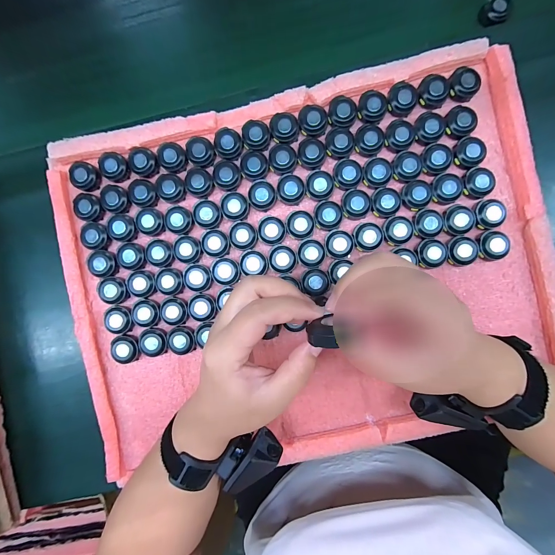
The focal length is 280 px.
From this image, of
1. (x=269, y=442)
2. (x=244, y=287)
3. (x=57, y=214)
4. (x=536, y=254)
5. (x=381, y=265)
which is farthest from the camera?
(x=57, y=214)

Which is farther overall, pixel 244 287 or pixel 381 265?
pixel 244 287

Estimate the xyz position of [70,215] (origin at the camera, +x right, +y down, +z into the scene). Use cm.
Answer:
(-22.2, -6.6, 31.5)

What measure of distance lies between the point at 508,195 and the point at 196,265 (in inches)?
13.03

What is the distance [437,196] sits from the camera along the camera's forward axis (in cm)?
28.7

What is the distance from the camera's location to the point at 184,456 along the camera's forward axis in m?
0.217

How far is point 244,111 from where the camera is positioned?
307 millimetres

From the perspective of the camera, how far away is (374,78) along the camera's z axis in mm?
294

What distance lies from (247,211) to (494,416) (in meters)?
0.280

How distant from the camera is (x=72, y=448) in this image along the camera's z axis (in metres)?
0.333

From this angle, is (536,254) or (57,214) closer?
(536,254)

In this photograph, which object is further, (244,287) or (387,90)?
(387,90)

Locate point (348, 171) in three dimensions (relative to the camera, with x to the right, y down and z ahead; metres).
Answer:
(0.072, -0.107, 0.289)

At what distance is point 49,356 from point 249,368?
11.43 inches

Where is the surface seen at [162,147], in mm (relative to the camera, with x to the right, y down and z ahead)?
(-119, -135, 305)

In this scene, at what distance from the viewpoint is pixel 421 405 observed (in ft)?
0.809

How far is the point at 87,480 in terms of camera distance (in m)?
0.331

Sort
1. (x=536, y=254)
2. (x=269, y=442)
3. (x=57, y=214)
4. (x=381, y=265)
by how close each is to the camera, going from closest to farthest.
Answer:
(x=381, y=265), (x=269, y=442), (x=536, y=254), (x=57, y=214)

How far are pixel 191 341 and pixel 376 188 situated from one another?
23.0cm

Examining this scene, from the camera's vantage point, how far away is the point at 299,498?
0.343 meters

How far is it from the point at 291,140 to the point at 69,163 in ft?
0.790

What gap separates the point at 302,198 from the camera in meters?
0.303

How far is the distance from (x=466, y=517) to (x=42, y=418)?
0.450 meters
